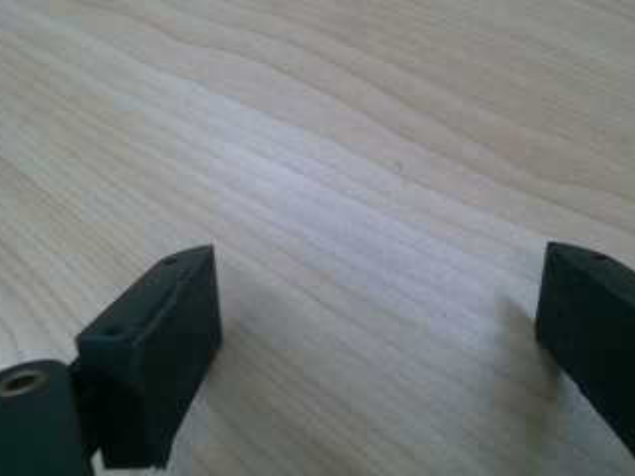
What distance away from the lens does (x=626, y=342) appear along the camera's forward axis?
6.2 cm

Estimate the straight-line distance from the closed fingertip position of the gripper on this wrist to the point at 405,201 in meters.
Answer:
0.02

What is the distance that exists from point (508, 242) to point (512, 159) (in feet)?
0.10

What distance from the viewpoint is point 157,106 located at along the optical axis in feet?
0.46

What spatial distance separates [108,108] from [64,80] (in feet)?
0.07

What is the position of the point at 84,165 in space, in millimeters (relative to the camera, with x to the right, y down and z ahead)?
(-68, -21, 130)

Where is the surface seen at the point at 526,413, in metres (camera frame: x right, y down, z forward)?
(0.045, 0.038, 0.090)

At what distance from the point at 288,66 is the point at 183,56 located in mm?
37

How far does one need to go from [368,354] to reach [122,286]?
63 millimetres

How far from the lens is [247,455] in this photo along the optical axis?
0.09 meters

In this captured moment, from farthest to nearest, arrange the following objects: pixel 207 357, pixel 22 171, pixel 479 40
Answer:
1. pixel 479 40
2. pixel 22 171
3. pixel 207 357

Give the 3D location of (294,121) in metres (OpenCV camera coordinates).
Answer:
(-0.007, -0.036, 0.135)

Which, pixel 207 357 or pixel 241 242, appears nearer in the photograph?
pixel 207 357

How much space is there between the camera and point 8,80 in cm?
15.0

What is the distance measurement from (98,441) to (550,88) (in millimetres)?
154

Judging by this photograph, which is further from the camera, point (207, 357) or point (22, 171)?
point (22, 171)

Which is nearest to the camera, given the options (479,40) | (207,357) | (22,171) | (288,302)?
(207,357)

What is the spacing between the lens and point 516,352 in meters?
0.10

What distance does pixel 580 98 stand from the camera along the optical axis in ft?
0.45

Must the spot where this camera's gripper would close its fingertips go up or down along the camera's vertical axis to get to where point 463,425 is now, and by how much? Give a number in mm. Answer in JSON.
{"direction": "down", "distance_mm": 31}

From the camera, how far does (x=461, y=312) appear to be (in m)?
0.10

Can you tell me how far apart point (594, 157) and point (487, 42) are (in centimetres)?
5.8

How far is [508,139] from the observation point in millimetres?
129

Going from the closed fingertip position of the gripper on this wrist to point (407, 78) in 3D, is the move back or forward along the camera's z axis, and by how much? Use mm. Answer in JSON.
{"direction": "forward", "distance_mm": 32}

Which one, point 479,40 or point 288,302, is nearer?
point 288,302

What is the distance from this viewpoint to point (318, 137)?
0.432 ft

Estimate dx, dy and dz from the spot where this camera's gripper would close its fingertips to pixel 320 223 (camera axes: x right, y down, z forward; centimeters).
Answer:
(-1.4, -1.3, 0.5)
